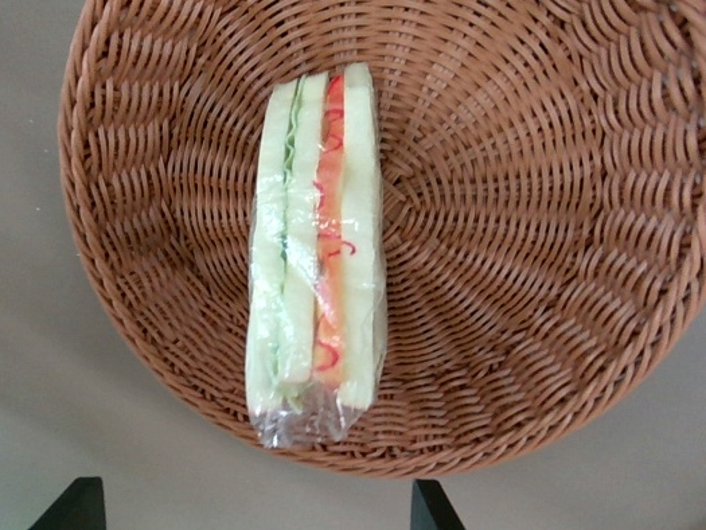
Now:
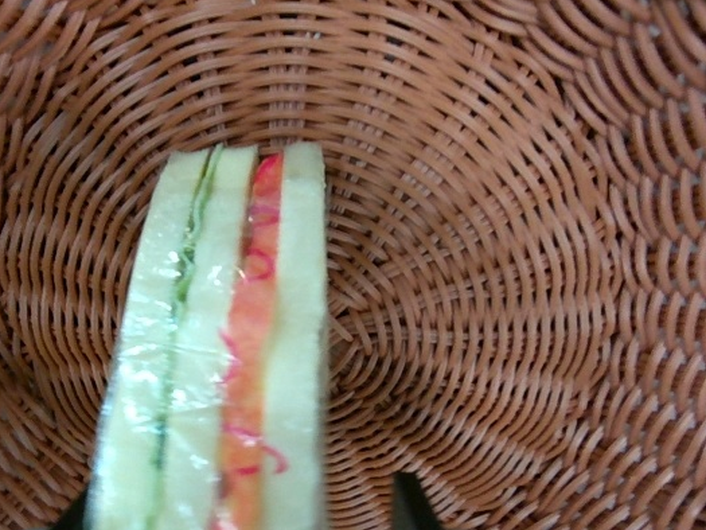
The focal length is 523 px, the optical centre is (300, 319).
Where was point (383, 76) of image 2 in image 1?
[406, 9]
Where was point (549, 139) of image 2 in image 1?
[528, 32]
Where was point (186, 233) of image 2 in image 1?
[288, 131]
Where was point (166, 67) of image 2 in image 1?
[265, 31]
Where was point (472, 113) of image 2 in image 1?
[470, 24]
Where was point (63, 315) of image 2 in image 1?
[212, 212]
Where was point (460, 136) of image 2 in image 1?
[463, 42]
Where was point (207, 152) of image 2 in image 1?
[296, 81]
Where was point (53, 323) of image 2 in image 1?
[205, 219]
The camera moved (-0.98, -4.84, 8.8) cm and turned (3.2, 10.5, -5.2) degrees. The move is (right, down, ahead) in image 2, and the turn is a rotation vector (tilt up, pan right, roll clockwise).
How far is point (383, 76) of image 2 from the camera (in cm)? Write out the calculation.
Same point in image 1: (406, 9)
Lens distortion: small
With the camera's turn undone = (406, 9) rotated by (-3.2, -10.5, 5.2) degrees = (332, 60)
Disparity in x = 332 - 383 = -51 px
Pixels from centre = 332 - 300 = 32 px
Depth = (focal length * move right - pixels from centre * move ahead) / disparity = (523 * (-0.98) - 32 * 8.8) / (-51) = (-512.54 - 281.6) / (-51) = -794.14 / (-51) = 15.6 cm
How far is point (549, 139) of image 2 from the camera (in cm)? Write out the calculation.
Same point in image 1: (528, 32)
Lens distortion: small
With the camera's turn undone = (528, 32) rotated by (-3.2, -10.5, 5.2) degrees = (438, 101)
Disparity in x = 438 - 549 = -111 px
Pixels from centre = 438 - 300 = 138 px
Depth = (focal length * move right - pixels from centre * move ahead) / disparity = (523 * (-0.98) - 138 * 8.8) / (-111) = (-512.54 - 1214.4) / (-111) = -1726.94 / (-111) = 15.6 cm
